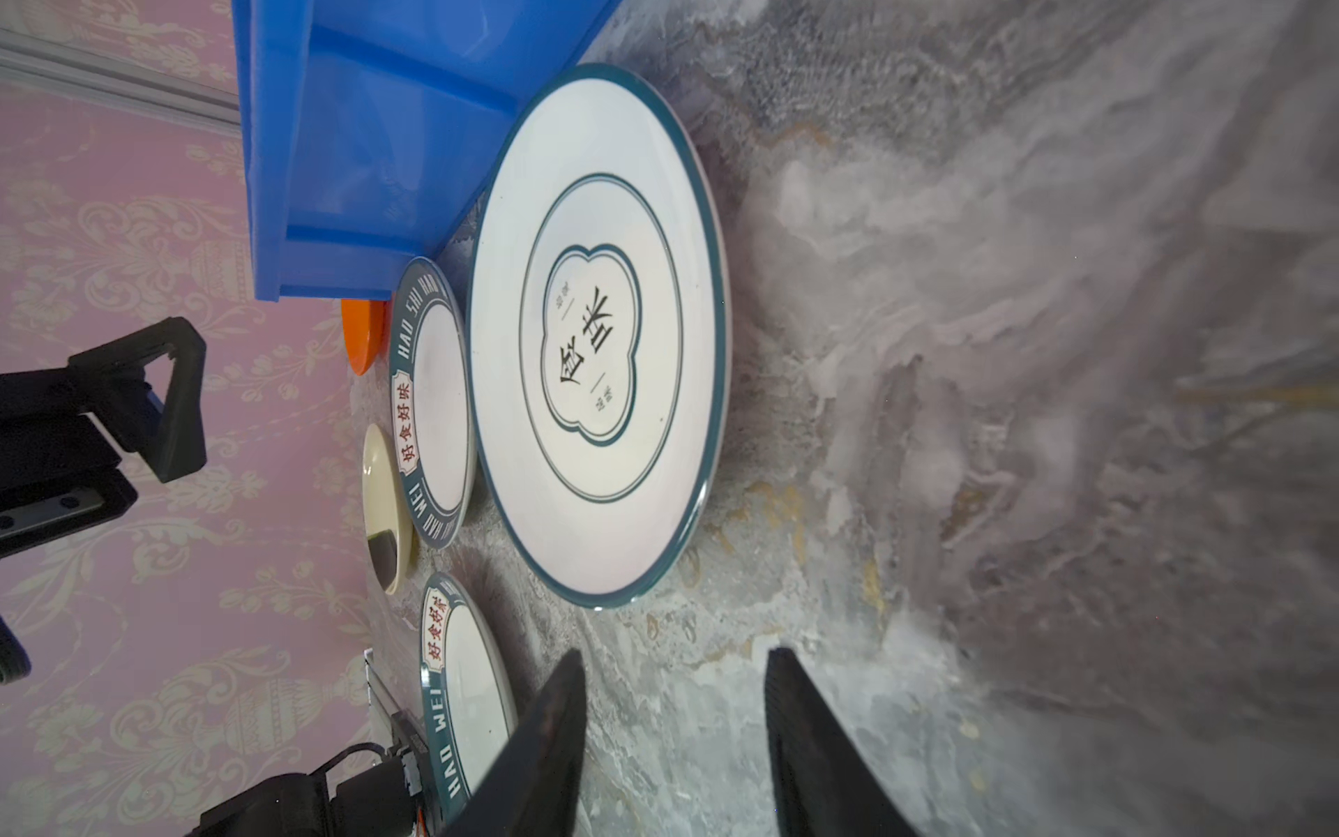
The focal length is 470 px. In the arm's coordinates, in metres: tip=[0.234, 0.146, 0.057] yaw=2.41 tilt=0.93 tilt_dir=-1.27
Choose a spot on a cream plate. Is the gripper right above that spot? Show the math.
Cream plate: at (602, 283)
Going straight down, the gripper lands at: (801, 605)
Gap right in the picture ≈ -0.082 m
Gap up in the picture ≈ 0.091 m
Picture right, in the arm's axes = (cos(yaw), sin(yaw)) = (cos(2.41), sin(2.41)) = (-0.744, 0.668)
Picture up, in the arm's axes = (-sin(yaw), cos(yaw)) = (-0.668, -0.744)
Move = gap right × picture right + gap up × picture up = -0.082 × (-0.744, 0.668) + 0.091 × (-0.668, -0.744) = (0.000, -0.122) m
New position = tip + move = (0.234, 0.146) + (0.000, -0.122) = (0.234, 0.024) m
Distance to move = √(0.000² + (-0.122)²) = 0.122 m
Lined up (within 0.02 m)? 0.122 ≥ 0.02, so no
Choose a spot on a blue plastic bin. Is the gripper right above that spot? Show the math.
Blue plastic bin: at (388, 91)
Going straight down, the gripper lands at: (801, 605)
Gap right in the picture ≈ -0.139 m
Gap up in the picture ≈ 0.159 m
Picture right, in the arm's axes = (cos(yaw), sin(yaw)) = (cos(2.41), sin(2.41)) = (-0.744, 0.668)
Picture up, in the arm's axes = (-sin(yaw), cos(yaw)) = (-0.668, -0.744)
Move = gap right × picture right + gap up × picture up = -0.139 × (-0.744, 0.668) + 0.159 × (-0.668, -0.744) = (-0.003, -0.211) m
New position = tip + move = (0.234, 0.146) + (-0.003, -0.211) = (0.231, -0.065) m
Distance to move = √((-0.003)² + (-0.211)²) = 0.211 m
Lined up (within 0.02 m)? 0.211 ≥ 0.02, so no
